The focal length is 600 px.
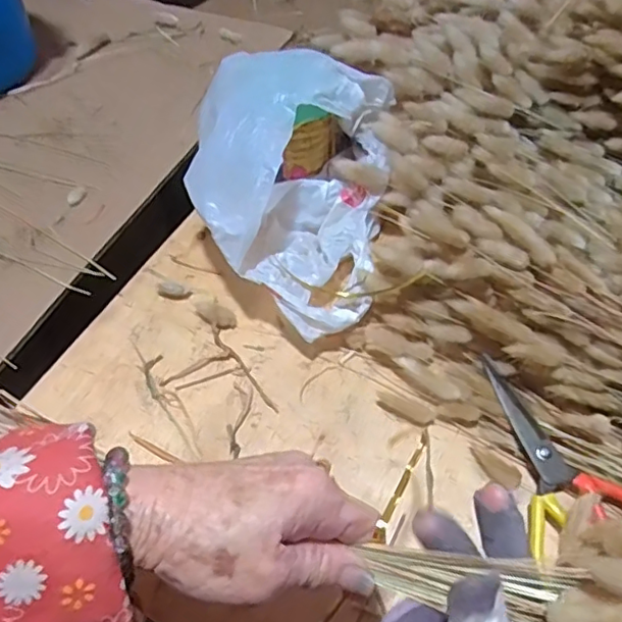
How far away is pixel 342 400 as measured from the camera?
47.5 centimetres

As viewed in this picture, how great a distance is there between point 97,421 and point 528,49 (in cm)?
52.4

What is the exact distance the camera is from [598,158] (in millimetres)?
546

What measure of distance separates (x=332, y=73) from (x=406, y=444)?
318 mm

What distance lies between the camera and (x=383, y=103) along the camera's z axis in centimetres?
61.5

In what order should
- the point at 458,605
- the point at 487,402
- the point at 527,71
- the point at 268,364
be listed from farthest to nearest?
the point at 527,71 → the point at 268,364 → the point at 487,402 → the point at 458,605

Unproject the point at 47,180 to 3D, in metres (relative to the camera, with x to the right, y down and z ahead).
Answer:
(-0.258, -0.127, 0.592)

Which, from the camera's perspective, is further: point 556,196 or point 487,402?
point 556,196

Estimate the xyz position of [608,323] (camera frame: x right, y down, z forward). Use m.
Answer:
(0.206, 0.009, 0.419)

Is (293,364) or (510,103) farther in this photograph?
(510,103)

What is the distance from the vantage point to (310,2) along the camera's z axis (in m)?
1.101

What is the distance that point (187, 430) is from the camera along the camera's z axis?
461 mm

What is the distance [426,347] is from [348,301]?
0.074 meters

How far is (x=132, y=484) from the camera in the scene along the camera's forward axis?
0.255 meters

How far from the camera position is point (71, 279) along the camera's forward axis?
51.9 centimetres

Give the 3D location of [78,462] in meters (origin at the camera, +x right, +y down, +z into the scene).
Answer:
(-0.093, 0.060, 0.241)

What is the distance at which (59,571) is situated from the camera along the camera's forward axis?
225 millimetres

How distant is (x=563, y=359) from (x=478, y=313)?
6.6 centimetres

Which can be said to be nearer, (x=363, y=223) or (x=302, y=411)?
(x=302, y=411)

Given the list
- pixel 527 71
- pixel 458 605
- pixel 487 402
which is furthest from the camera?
pixel 527 71

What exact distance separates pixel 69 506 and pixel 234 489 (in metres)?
0.066

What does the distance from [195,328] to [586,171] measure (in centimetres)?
37.7

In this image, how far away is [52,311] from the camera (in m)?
0.503
